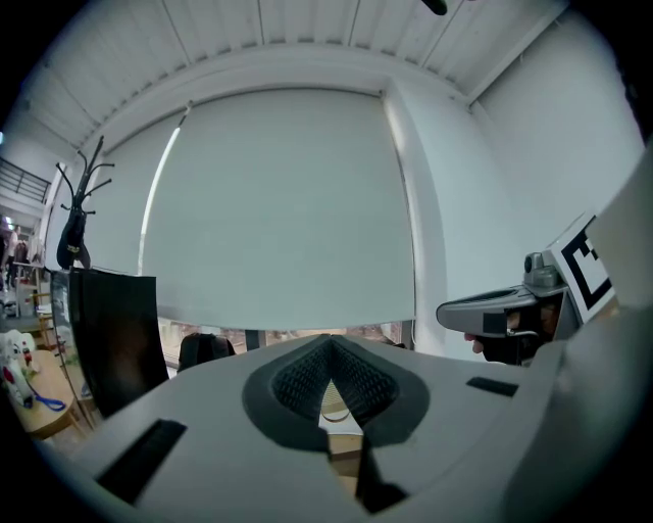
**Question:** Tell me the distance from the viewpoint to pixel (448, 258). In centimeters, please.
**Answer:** 61.6 centimetres

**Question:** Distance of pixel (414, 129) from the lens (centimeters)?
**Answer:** 71.7 centimetres

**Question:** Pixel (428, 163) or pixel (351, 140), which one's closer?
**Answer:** pixel (428, 163)

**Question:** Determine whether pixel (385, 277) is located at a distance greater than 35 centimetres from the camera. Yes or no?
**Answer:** yes

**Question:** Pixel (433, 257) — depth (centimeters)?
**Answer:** 70.2 centimetres

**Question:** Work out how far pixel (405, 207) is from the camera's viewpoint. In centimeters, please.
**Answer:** 84.2 centimetres

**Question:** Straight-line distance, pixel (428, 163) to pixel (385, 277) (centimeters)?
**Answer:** 67.7 centimetres

